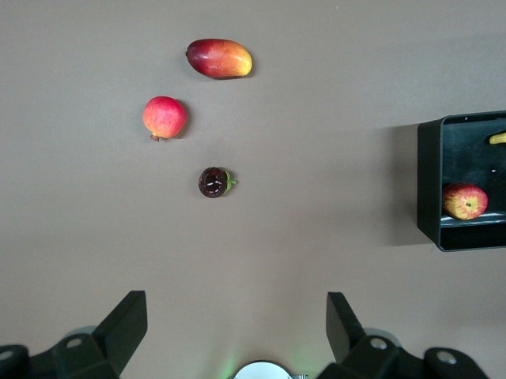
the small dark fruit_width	6.6 cm
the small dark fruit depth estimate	59.7 cm
